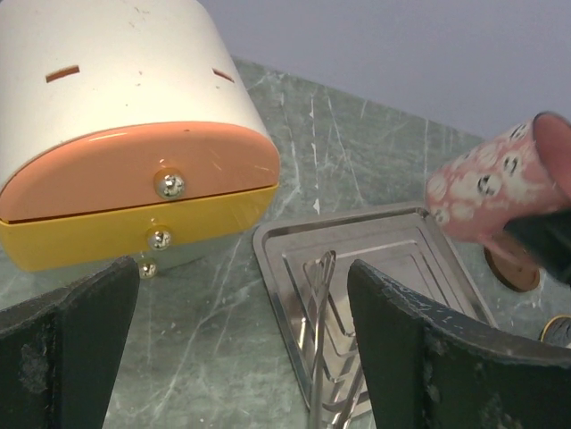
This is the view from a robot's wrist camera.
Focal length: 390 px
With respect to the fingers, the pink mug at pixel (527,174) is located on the right.
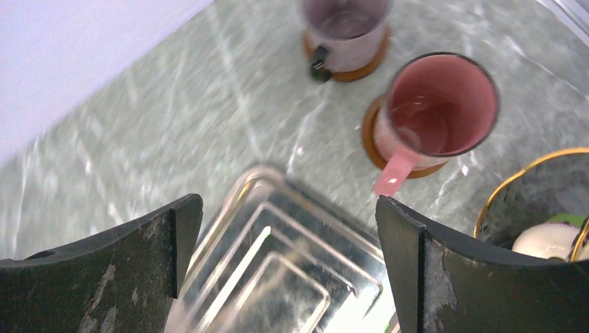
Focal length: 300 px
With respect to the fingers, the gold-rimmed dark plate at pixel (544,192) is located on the right.
